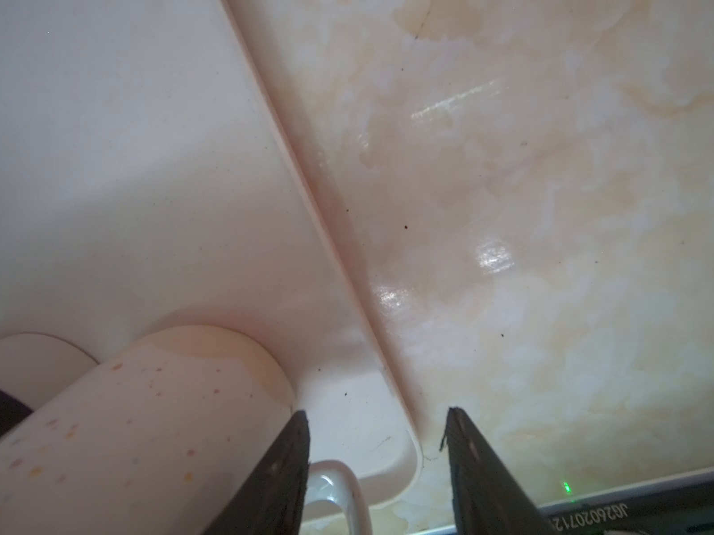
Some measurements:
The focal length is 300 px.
To reach the speckled cup, the hand has to go left.
